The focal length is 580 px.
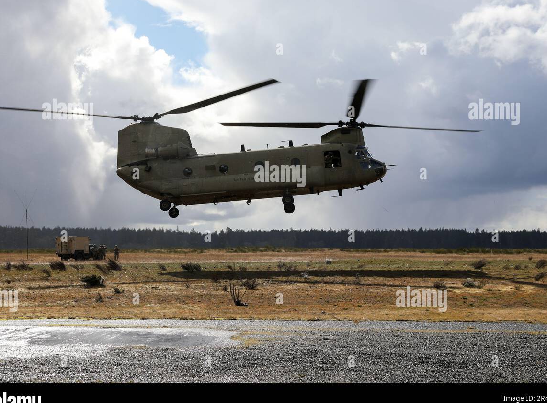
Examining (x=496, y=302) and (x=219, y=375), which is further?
(x=496, y=302)

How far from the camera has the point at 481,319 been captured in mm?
17319

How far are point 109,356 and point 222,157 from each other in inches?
829

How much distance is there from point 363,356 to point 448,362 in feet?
4.92

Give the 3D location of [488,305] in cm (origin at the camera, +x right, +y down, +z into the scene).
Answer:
(776, 376, 2105)

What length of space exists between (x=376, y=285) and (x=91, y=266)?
22.3 meters

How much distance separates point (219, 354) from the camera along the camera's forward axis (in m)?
10.9

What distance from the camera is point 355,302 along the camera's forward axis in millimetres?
22092

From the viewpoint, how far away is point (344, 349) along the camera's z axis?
11439mm

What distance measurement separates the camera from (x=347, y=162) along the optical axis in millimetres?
30411

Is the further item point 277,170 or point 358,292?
point 277,170

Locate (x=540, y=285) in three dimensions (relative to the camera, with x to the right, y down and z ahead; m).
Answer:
(12.18, 3.82, 26.58)

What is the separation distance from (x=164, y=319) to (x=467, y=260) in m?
38.7

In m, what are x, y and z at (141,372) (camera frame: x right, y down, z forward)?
(-2.11, 2.73, 9.39)

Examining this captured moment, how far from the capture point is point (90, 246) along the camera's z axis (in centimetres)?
5285

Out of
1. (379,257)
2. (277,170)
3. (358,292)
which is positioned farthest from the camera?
(379,257)

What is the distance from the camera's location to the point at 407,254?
69.7 m

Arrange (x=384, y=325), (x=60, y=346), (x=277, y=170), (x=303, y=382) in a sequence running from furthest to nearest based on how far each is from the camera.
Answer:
(x=277, y=170)
(x=384, y=325)
(x=60, y=346)
(x=303, y=382)

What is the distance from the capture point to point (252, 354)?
35.6ft

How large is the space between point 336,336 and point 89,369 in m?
5.61

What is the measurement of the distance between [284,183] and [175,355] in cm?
2072
